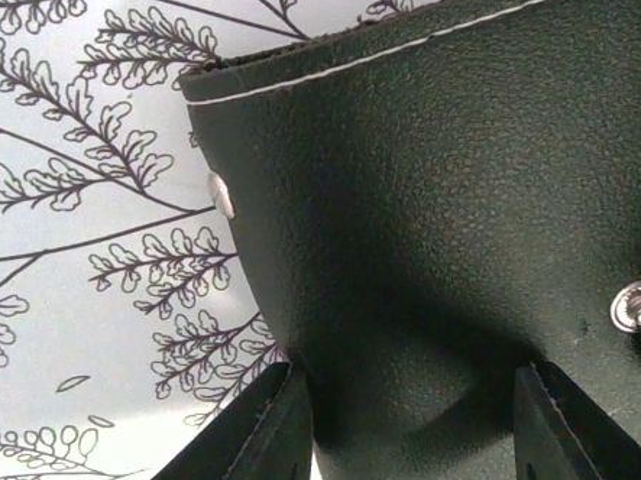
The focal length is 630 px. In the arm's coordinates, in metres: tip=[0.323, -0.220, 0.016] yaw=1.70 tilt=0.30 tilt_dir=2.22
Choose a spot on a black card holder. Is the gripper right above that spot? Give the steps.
Black card holder: pixel (482, 159)
Spot straight below the gripper: (415, 396)
Error right in the picture ≈ 0.008 m
Error up in the picture ≈ 0.038 m
Picture right, in the arm's axes = (cos(yaw), sin(yaw)) = (cos(1.70), sin(1.70)) = (-0.129, 0.992)
Picture up, in the arm's axes = (-sin(yaw), cos(yaw)) = (-0.992, -0.129)
Move = error right · picture right + error up · picture up = 0.008 · (-0.129, 0.992) + 0.038 · (-0.992, -0.129) = (-0.039, 0.003) m
Goal = tip + move = (0.323, -0.220) + (-0.039, 0.003) = (0.284, -0.217) m
Distance to move = √((-0.039)² + 0.003²) = 0.039 m
Lined up (within 0.02 m)? 0.039 ≥ 0.02, so no
